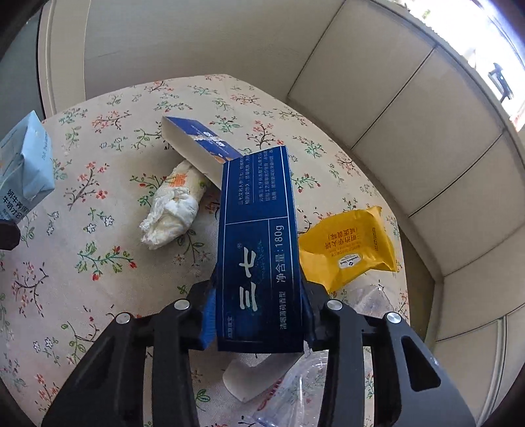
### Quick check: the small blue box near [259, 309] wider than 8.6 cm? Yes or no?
No.

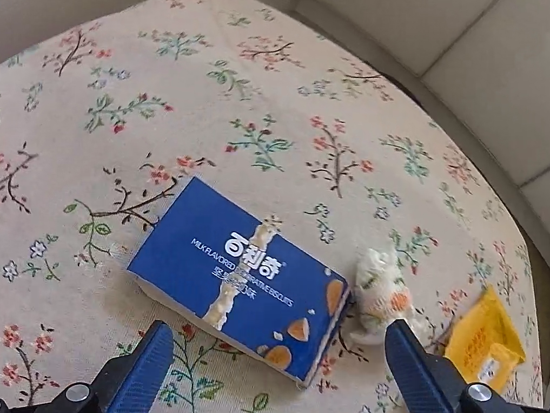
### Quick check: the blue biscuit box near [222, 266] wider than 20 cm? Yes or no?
No.

